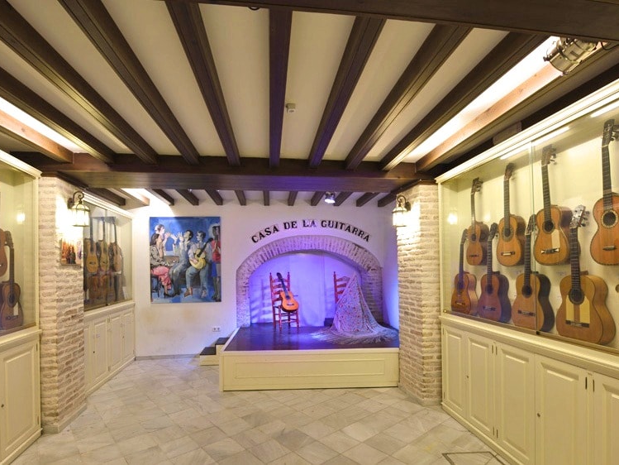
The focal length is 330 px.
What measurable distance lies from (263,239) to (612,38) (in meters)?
5.71

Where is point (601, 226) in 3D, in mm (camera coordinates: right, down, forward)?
(1979, -44, 2469)

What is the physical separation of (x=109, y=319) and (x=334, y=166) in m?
4.38

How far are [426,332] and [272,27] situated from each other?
153 inches

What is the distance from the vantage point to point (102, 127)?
2.69 meters

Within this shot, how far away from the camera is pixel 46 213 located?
3383 millimetres

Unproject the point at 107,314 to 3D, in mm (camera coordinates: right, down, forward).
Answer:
(-3329, 1350, 5010)

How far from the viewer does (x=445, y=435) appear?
3626 mm

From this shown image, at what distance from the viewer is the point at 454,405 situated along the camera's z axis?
13.3 ft

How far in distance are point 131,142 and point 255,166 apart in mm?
1424

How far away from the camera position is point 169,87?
7.63ft

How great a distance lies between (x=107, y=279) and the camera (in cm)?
516

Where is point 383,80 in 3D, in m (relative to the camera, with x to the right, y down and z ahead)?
(0.52, -1.11, 2.44)

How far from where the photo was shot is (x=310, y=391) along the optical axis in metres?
4.73

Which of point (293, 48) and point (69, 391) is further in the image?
point (69, 391)

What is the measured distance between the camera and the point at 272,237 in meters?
6.76

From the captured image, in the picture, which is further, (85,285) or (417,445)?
(85,285)

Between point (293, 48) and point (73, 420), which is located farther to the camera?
point (73, 420)

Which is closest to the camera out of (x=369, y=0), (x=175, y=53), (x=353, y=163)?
(x=369, y=0)

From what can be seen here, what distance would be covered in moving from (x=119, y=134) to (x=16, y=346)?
2.34 metres

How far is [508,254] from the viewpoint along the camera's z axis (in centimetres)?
333

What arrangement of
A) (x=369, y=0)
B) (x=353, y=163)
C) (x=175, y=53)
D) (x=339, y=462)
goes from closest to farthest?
(x=369, y=0) < (x=175, y=53) < (x=339, y=462) < (x=353, y=163)

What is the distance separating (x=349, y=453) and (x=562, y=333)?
7.03 ft
